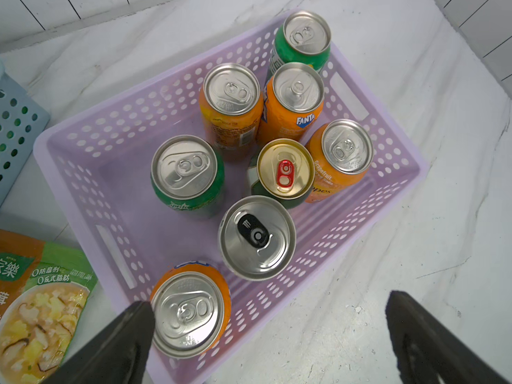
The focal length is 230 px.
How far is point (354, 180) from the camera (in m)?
0.226
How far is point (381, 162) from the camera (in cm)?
31.1
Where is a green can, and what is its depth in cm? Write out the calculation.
Pixel: (301, 44)
Edges: (273, 43), (329, 53)
Size in the image = √((329 − 273)² + (53 − 43)²) = 57 px
Real size ≈ 6.1 cm
Depth = focal length × real size ÷ size in the image = 230 × 6.1 ÷ 57 = 24.6 cm
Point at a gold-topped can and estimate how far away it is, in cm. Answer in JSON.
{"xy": [280, 171], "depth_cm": 20.9}
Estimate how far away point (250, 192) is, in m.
0.222
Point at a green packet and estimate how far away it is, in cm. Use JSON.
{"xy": [4, 341], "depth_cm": 23.3}
